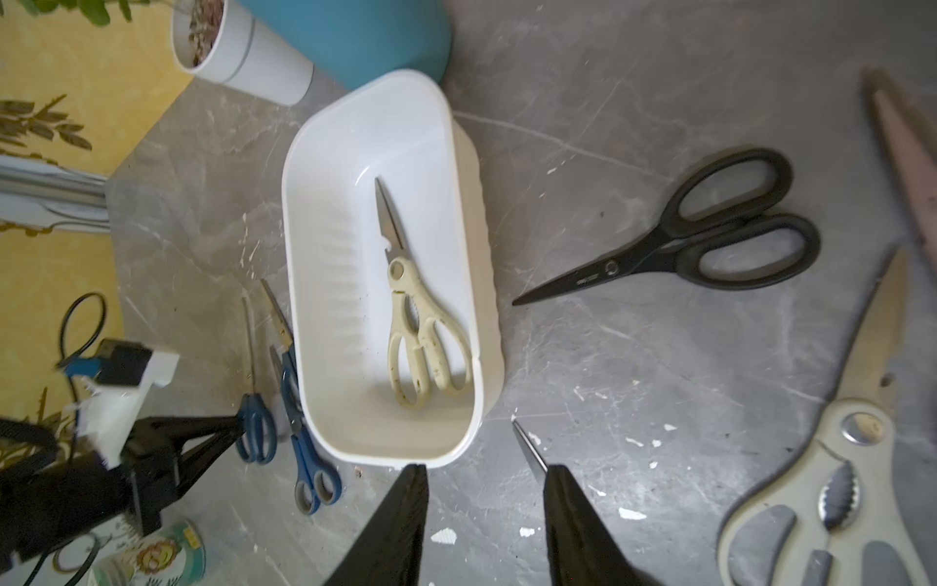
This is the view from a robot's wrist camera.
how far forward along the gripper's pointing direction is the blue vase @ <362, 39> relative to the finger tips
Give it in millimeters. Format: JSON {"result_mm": 196}
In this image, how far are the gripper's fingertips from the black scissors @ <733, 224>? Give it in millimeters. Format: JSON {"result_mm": 198}
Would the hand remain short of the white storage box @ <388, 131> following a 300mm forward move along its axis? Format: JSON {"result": false}
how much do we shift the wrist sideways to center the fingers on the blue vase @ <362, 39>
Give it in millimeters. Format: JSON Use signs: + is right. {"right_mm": -75}
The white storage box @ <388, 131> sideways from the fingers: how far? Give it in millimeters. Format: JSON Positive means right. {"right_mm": -74}
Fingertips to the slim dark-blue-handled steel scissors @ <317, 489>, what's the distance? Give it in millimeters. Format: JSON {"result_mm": 325}
